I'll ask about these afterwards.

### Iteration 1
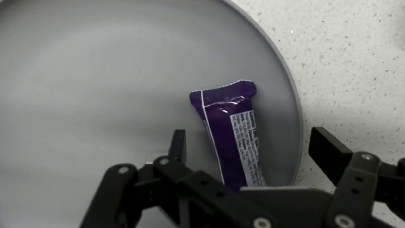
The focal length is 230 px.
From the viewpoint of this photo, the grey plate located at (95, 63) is 6.6 inches away.
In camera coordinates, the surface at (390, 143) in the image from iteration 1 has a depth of 8.5 inches.

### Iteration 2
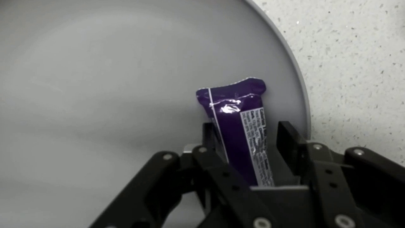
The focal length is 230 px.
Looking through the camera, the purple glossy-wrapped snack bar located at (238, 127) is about 6.3 inches away.
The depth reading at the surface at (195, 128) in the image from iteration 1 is 7.4 inches.
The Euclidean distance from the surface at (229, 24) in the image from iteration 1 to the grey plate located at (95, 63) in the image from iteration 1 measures 3.9 inches.
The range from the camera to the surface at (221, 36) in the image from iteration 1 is 6.5 inches.
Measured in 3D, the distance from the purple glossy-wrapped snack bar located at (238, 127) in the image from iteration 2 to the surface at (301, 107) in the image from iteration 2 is 2.1 inches.
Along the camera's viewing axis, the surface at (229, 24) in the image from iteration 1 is 6.4 inches out.
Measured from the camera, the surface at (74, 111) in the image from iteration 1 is 6.9 inches away.
